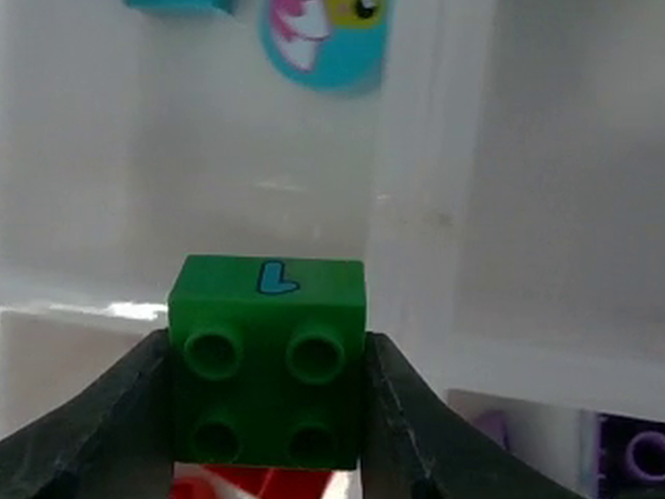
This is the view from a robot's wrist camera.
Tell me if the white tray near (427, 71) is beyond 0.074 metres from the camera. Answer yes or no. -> Yes
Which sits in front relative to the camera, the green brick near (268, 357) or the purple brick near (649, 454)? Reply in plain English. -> Going with the green brick.
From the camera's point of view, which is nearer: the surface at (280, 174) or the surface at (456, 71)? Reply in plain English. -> I'd say the surface at (456, 71).
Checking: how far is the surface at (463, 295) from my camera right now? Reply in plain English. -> Roughly 0.265 metres.
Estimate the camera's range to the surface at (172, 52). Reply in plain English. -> 0.275 metres or so.
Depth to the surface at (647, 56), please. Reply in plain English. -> It's about 0.246 metres away.
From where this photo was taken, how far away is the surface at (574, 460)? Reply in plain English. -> I'd say 0.262 metres.
